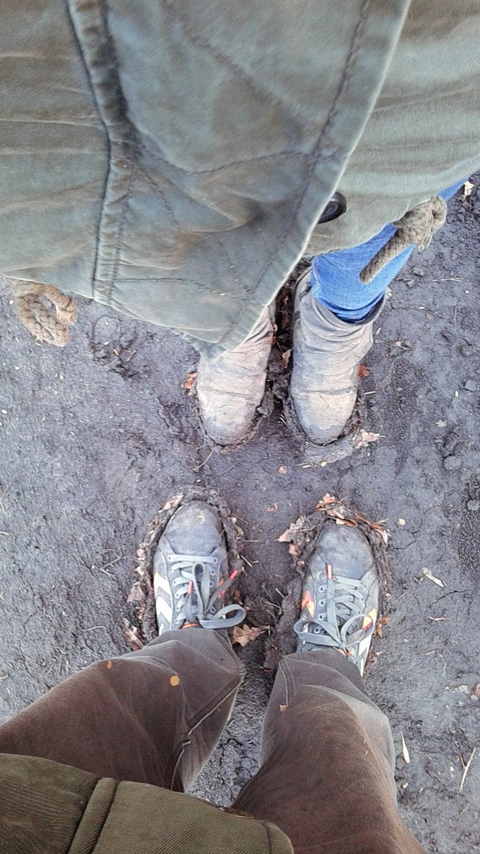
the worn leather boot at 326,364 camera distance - 84.1 cm
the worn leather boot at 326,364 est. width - 8.8 cm
